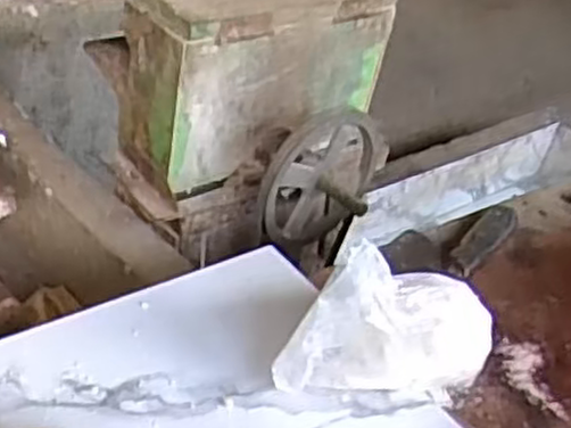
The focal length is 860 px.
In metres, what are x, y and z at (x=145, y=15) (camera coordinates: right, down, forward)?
(-0.166, -0.234, 1.017)

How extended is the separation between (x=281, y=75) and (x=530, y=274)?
0.433m

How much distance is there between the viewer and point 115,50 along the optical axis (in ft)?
3.711

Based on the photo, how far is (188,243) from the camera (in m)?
1.106

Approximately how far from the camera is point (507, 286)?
0.789m

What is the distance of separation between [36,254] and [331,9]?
1.726 feet

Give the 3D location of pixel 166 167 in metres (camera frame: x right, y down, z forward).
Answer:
(-0.147, -0.057, 1.062)

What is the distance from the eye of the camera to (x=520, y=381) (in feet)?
2.267

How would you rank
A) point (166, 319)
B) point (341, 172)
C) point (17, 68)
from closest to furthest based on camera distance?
point (166, 319) → point (341, 172) → point (17, 68)

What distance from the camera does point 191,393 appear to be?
24.03 inches

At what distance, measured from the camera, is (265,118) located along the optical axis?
3.714 feet

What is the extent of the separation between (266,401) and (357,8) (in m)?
0.654

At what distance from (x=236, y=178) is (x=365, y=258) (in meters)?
0.589

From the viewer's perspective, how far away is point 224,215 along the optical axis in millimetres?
1128

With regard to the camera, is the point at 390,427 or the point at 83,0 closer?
the point at 390,427

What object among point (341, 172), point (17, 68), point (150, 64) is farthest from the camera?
point (17, 68)

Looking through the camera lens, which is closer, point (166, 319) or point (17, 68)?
point (166, 319)

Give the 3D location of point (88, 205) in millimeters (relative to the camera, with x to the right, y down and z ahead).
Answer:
(-258, -11, 1120)

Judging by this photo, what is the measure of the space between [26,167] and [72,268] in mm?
156

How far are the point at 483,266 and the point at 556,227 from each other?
0.133 m

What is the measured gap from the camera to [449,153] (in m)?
2.265

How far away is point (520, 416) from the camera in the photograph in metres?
0.658
